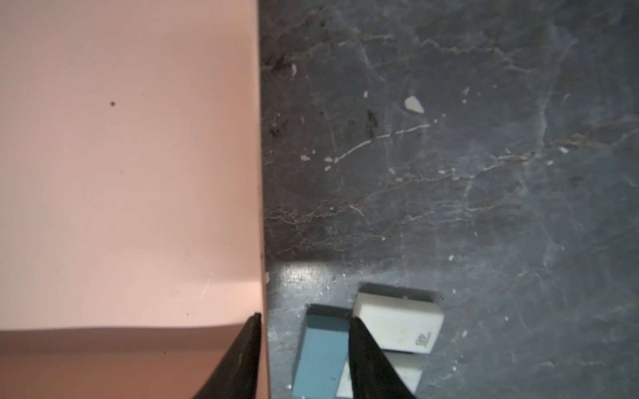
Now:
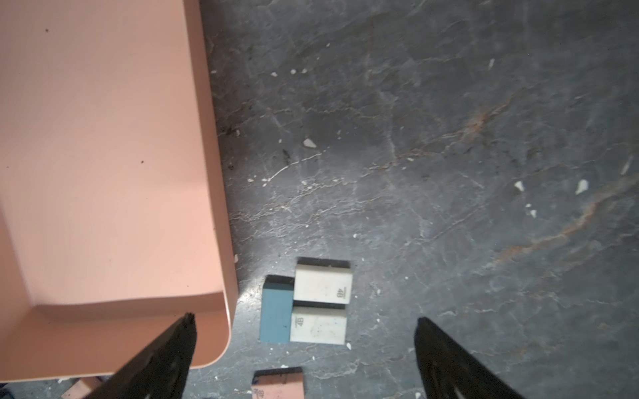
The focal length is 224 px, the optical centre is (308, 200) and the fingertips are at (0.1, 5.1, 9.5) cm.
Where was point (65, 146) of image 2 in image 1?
out of view
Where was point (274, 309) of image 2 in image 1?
[321, 355]
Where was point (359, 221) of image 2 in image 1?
[462, 238]
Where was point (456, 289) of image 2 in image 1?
[566, 336]
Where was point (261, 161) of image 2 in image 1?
[328, 127]
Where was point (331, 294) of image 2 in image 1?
[408, 340]
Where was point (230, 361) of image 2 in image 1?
out of view
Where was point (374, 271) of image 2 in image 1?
[465, 308]
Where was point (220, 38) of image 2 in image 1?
out of view
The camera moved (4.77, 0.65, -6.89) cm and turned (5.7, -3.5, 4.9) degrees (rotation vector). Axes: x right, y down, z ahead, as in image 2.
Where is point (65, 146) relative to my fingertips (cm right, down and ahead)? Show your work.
Same point in image 1: out of view, so can't triangulate
Depth ≈ 16.2 cm
Right of the camera ≈ -17.6 cm
Down from the camera ≈ -3.6 cm
From the fingertips = (right, down, depth) - fingertips = (-17.6, -3.6, 16.2) - (0.1, 5.1, 9.5) = (-17.7, -8.7, 6.7) cm
Would closing now pinch that exact spot? no
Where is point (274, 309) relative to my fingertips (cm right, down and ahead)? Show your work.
Same point in image 1: (321, 355)
Lens distortion: small
Without the rotation = (321, 355) rotated by (-5.7, 3.5, -4.9) degrees = (352, 389)
Parallax in y = 389 - 309 = 80 px
Pixels from centre = 389 - 200 = 189 px
Depth = (focal length × move down - pixels from centre × move ahead) / parallax = (224 × 0.65 - 189 × (-6.89)) / 80 = (145.6 - (-1302.21)) / 80 = 1447.81 / 80 = 18.1 cm
Right of the camera ≈ -2.7 cm
Down from the camera ≈ 8.2 cm
From the fingertips = (right, down, depth) - fingertips = (-2.7, 8.2, 18.1) - (0.1, 5.1, 9.5) = (-2.8, 3.1, 8.6) cm
Would closing now pinch that exact spot? no
